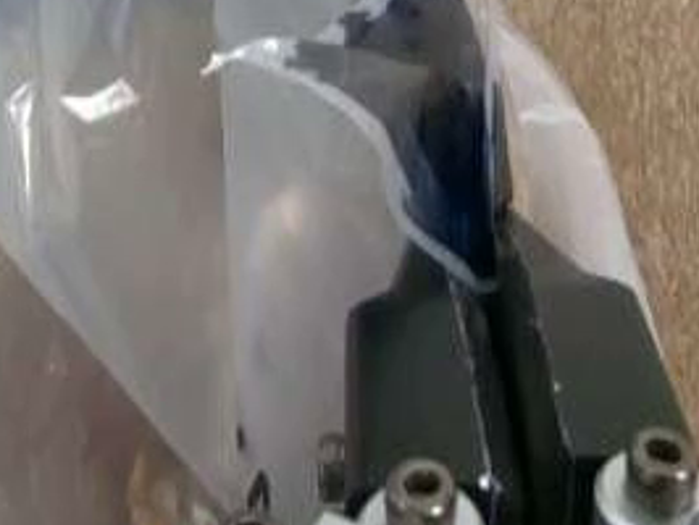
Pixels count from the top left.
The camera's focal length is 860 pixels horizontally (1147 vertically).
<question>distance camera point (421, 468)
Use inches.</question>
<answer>Approximately 3.7 in</answer>
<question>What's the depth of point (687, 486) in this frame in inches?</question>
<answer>Approximately 3.5 in</answer>
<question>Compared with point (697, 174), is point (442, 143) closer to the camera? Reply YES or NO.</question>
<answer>YES</answer>
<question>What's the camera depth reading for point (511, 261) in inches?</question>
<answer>Approximately 4.7 in</answer>
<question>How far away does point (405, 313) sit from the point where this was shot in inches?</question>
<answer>Approximately 4.6 in</answer>
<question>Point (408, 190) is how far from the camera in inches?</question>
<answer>Approximately 4.9 in</answer>
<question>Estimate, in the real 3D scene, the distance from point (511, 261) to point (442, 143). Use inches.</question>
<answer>Approximately 0.7 in</answer>
